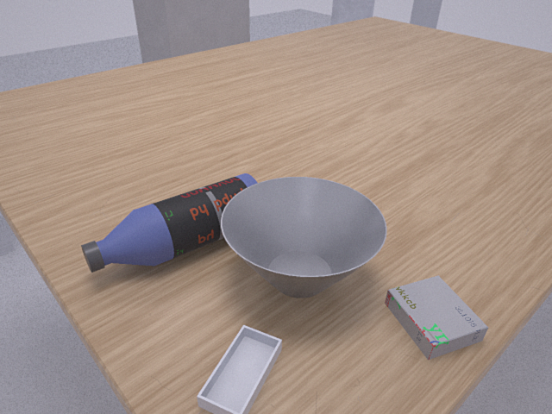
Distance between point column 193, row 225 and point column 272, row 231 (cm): 8.6 centimeters
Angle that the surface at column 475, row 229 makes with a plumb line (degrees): 90 deg
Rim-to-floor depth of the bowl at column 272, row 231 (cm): 7.1 centimeters
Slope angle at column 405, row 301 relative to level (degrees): 1 deg
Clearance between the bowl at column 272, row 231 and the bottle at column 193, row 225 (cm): 2.3 centimeters
